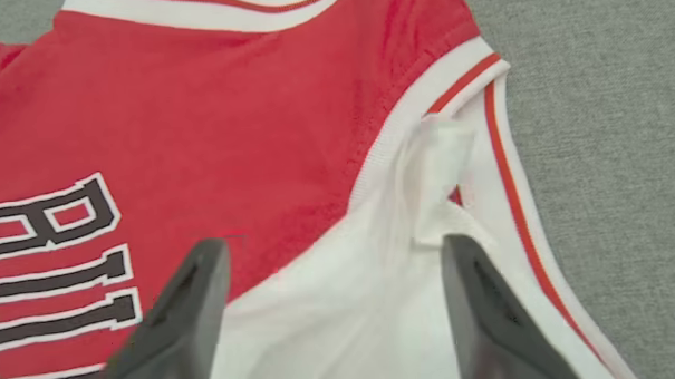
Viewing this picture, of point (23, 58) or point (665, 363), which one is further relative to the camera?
point (23, 58)

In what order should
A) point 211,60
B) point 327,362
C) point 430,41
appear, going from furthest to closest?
1. point 211,60
2. point 430,41
3. point 327,362

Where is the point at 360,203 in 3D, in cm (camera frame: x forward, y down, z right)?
(17.5, 0.5, 0.7)

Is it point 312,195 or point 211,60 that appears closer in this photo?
point 312,195

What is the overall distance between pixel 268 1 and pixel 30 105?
10.6 cm

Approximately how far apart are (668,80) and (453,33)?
8.2 centimetres

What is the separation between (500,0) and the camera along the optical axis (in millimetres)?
234

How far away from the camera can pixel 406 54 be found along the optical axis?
197mm

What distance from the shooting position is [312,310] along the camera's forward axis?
14.9 centimetres

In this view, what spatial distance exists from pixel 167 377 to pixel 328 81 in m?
0.15

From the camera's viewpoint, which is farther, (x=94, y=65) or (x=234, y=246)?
(x=94, y=65)

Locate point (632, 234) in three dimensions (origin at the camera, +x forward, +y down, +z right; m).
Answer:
(0.177, 0.014, 0.093)

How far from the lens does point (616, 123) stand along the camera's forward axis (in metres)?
0.20

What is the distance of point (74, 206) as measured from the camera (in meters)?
0.19

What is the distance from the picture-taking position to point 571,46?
21.7 centimetres

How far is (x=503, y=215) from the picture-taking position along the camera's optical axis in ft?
0.59

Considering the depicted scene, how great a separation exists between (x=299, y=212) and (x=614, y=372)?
0.10 meters

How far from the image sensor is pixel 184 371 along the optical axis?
7.9cm

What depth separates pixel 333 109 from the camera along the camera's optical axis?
20.0cm

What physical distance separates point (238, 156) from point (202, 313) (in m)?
0.12

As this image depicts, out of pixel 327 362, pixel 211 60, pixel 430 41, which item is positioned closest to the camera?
pixel 327 362

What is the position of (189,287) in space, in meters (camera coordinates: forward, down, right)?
(0.091, 0.016, -0.025)

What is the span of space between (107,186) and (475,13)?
16.0cm
